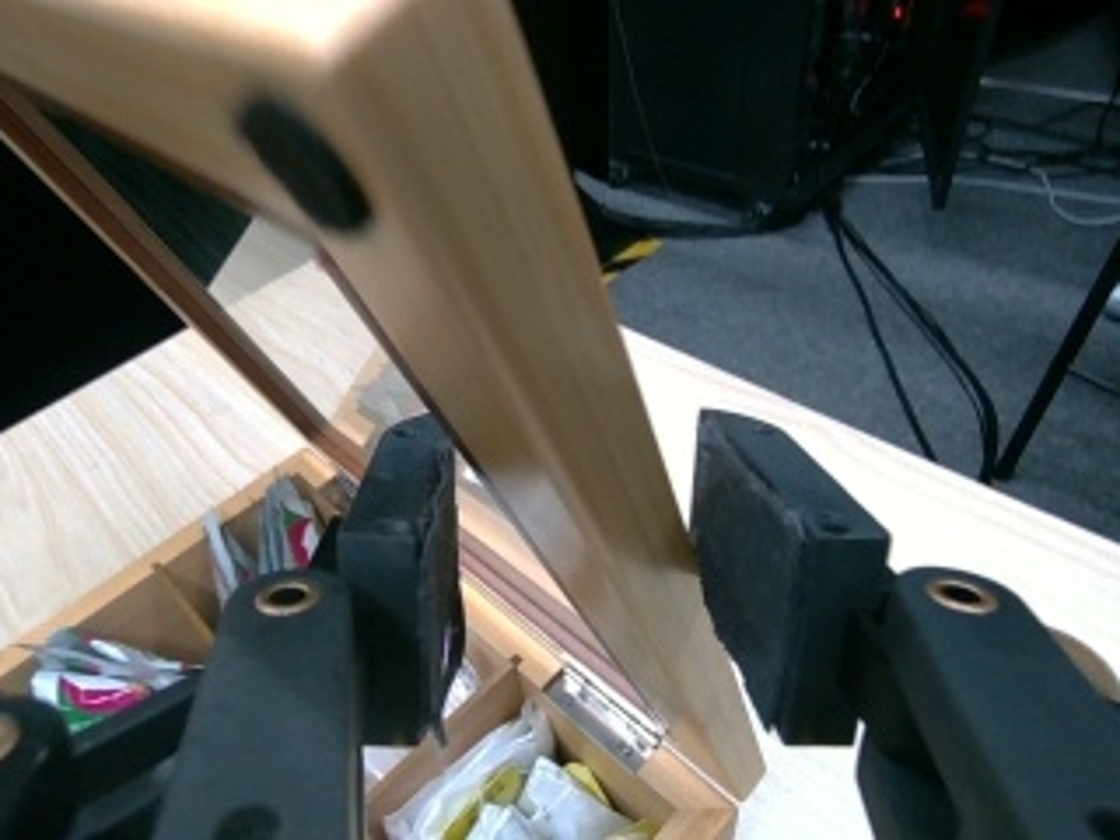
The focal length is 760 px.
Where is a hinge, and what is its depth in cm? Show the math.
Location: (589, 705)
Edge pixels: (558, 677), (649, 753)
Span in the image = √((649 − 558)² + (753 − 677)²) = 119 px
Actual span ≈ 3.7 cm
Distance = focal length × actual span ÷ span in the image = 760 × 3.7 ÷ 119 = 23.6 cm
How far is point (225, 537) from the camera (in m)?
0.31
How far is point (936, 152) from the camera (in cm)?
145.5
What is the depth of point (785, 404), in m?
0.43
